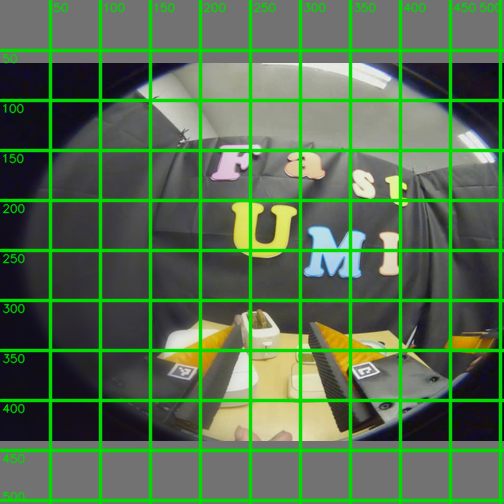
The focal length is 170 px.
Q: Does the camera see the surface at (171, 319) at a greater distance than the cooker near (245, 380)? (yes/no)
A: yes
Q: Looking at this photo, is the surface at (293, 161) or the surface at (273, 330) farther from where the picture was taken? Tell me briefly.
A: The surface at (293, 161).
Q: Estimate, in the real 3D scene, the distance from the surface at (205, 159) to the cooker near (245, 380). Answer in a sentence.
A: They're about 136.9 cm apart.
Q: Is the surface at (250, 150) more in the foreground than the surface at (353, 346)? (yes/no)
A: no
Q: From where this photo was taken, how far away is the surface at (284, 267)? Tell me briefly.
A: 92.5 cm from the camera.
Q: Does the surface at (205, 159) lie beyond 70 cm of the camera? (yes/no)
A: yes
